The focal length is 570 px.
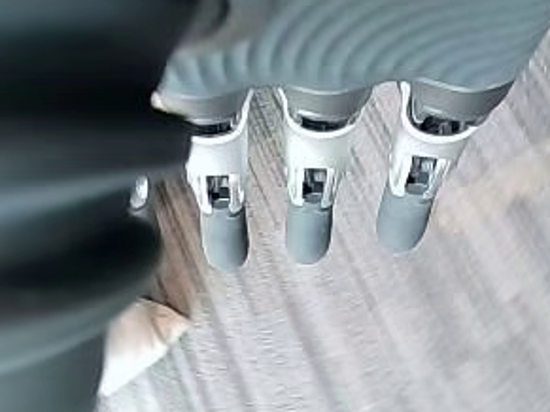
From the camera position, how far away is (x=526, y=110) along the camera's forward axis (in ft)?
1.880

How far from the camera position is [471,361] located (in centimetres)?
53.9

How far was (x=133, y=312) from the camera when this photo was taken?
26.72 inches

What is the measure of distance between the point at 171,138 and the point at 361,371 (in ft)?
1.840

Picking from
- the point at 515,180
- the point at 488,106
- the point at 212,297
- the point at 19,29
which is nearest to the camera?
the point at 19,29

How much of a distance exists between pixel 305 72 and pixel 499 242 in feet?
1.680

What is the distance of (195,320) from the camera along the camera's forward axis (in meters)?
0.694

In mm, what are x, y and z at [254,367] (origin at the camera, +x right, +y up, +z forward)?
(-24, -188, 644)

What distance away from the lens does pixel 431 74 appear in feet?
0.324

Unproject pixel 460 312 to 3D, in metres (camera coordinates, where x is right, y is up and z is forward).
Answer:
(0.183, -0.106, 0.555)

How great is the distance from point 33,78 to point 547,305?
553 millimetres

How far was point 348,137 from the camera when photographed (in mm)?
160

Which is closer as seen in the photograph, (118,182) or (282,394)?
(118,182)

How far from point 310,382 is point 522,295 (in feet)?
0.768

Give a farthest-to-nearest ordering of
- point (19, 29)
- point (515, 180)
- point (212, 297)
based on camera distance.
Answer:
point (212, 297) → point (515, 180) → point (19, 29)

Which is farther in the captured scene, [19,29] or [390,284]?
[390,284]

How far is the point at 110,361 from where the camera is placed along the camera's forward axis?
68.0 centimetres

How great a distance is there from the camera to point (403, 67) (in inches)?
3.76

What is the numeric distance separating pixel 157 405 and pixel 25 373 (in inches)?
26.93

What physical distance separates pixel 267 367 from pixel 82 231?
602 mm

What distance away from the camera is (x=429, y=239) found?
0.585m

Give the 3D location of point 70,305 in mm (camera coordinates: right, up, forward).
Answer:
(-22, -11, 62)

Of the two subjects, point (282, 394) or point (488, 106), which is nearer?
point (488, 106)
